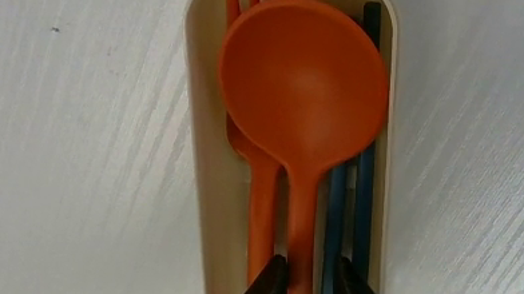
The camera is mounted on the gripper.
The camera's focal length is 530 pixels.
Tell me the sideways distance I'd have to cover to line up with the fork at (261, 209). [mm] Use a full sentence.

Centering the tool tip on the fork at (261, 209) calls for a sideways translation of 12 mm to the left.

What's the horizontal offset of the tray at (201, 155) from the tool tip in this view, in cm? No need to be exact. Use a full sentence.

The lateral move that lines the hand up with the tray at (201, 155) is 3 cm to the left.

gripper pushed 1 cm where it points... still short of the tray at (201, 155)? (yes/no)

Yes

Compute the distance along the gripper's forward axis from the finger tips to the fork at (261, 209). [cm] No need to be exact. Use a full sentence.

Looking down the gripper's axis, the fingertips are behind the fork at (261, 209) by 1 cm.

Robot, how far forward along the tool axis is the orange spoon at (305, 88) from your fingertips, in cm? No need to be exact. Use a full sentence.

The fingertips would draw level with the orange spoon at (305, 88) after a forward move of 2 cm.

